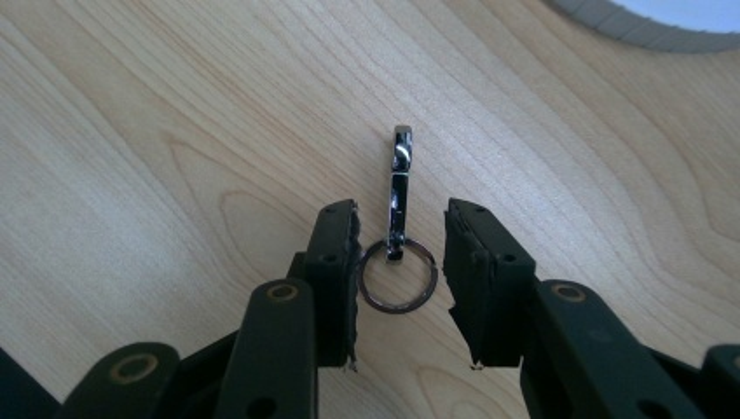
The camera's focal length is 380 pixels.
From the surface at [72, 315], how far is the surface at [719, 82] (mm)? 264 mm
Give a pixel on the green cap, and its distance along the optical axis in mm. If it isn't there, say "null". null
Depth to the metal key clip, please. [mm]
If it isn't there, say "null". 130 mm
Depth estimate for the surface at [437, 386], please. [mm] 145 mm
